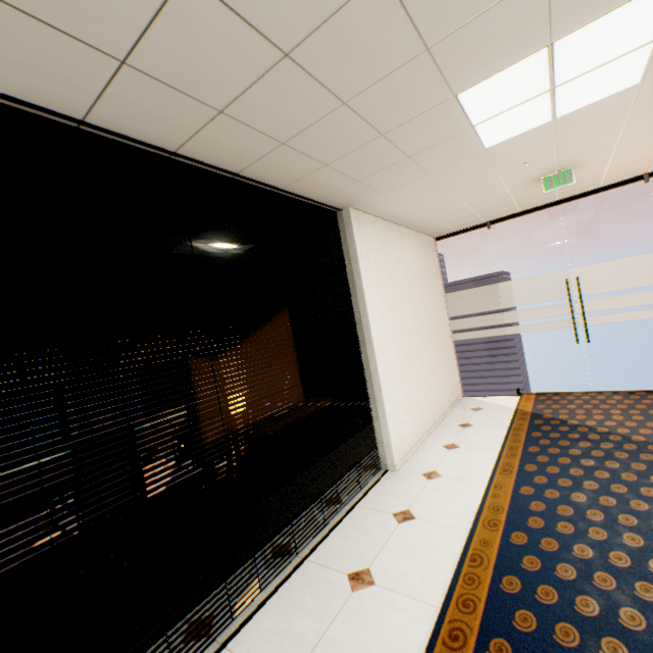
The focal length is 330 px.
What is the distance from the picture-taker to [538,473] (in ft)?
10.1

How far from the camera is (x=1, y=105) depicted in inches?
59.3

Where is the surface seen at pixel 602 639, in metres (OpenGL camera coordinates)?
(1.33, -1.51, -1.58)

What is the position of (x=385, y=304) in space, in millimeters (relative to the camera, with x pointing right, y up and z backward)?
(726, 271, -4039)

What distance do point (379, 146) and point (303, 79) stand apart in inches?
37.5

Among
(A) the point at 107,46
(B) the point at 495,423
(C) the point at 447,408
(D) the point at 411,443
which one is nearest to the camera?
(A) the point at 107,46

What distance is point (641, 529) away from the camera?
2207 millimetres

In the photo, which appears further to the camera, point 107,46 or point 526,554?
point 526,554

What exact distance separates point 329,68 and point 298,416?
7.79 feet

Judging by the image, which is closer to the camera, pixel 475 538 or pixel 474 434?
pixel 475 538

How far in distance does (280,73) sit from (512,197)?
155 inches

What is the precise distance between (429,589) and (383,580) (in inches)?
11.8

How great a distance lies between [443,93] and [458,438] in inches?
149

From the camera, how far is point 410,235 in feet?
16.8

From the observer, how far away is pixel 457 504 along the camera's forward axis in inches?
112

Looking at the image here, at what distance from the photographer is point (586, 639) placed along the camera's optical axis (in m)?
1.59

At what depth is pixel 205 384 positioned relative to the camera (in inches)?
84.0

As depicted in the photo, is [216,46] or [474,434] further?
[474,434]

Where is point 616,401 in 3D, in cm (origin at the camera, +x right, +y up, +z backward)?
(400, -103, -450)

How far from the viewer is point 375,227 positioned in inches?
163

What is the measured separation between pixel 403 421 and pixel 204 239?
3.04 metres

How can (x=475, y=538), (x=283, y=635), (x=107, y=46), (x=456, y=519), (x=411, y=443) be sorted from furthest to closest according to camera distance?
(x=411, y=443)
(x=456, y=519)
(x=475, y=538)
(x=283, y=635)
(x=107, y=46)

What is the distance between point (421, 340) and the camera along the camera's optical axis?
15.9ft
